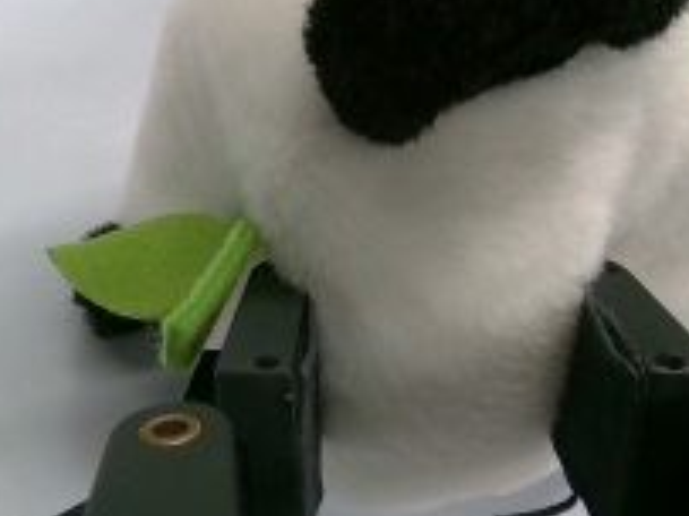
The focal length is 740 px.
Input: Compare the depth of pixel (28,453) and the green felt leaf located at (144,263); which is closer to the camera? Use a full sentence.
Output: Between pixel (28,453) and the green felt leaf located at (144,263), the lens is nearest to the green felt leaf located at (144,263).
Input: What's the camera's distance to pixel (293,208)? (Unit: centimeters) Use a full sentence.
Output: Measured from the camera, pixel (293,208) is 8.9 centimeters away.
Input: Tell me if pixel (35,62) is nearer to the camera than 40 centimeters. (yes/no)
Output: Yes
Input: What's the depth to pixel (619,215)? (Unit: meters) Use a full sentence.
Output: Pixel (619,215) has a depth from the camera of 0.093 meters.
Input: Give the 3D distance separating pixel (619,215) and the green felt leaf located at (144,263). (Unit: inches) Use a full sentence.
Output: The direct distance between pixel (619,215) and the green felt leaf located at (144,263) works out to 2.5 inches.
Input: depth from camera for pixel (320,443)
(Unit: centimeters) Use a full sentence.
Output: The z-distance from the camera to pixel (320,443) is 9.4 centimeters.
